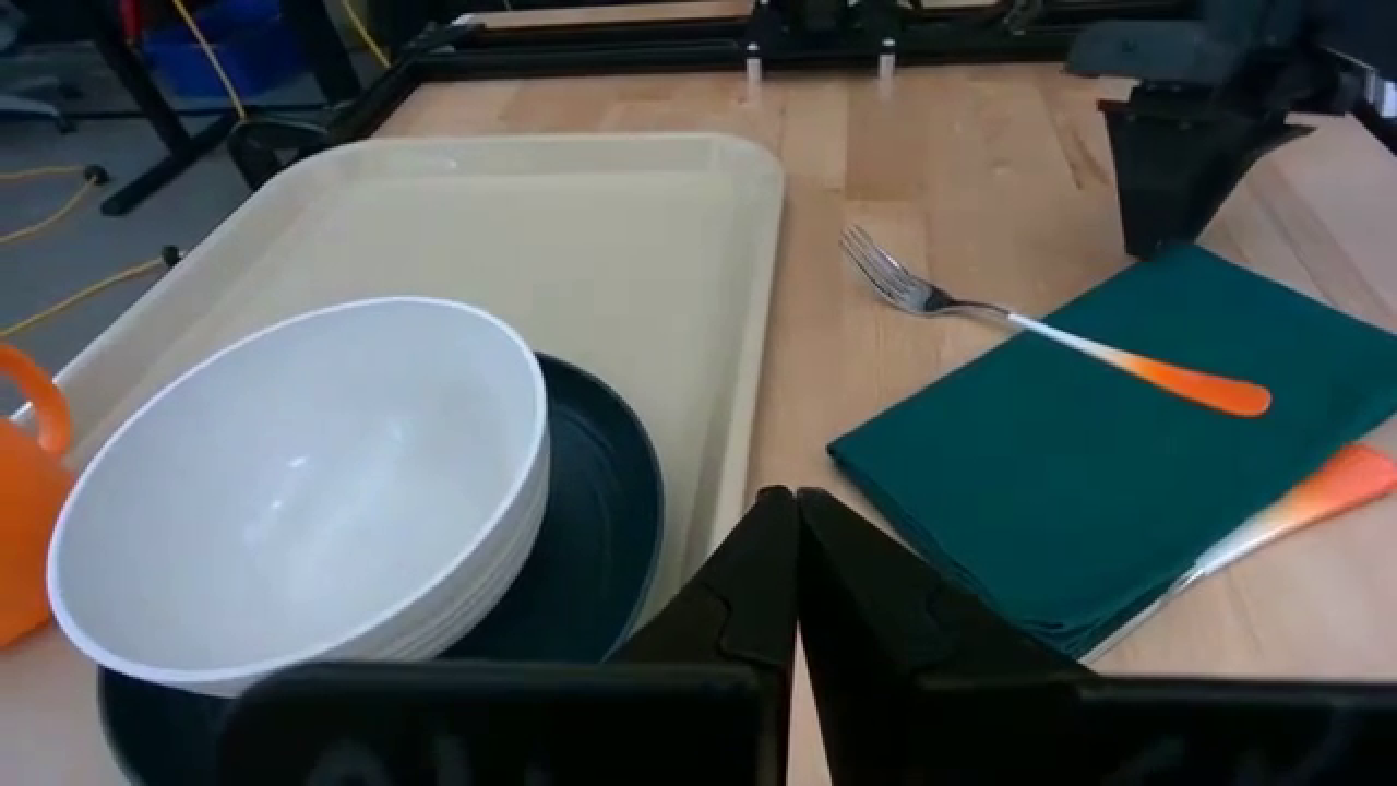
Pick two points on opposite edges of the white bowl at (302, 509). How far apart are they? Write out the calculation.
True span ≈ 14.0 cm
Edges: (51, 547), (547, 448)
Span in pixels = sqrt((547 - 51)^2 + (547 - 448)^2) = 506 px
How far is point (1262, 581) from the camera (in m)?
0.25
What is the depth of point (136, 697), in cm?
22.2
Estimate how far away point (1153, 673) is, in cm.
23.3
